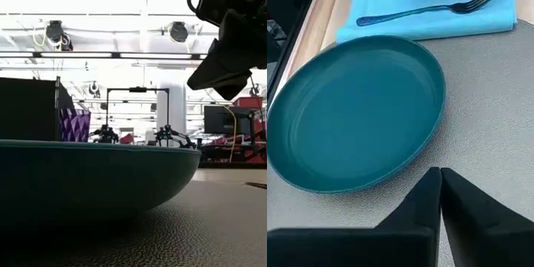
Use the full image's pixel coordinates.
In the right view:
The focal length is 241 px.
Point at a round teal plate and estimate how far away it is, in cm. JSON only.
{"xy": [355, 111], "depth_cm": 27.3}
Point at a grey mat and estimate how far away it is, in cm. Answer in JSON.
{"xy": [533, 141], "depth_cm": 21.7}
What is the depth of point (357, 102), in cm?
27.9
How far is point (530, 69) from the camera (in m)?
0.26
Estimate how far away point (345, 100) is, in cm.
28.4
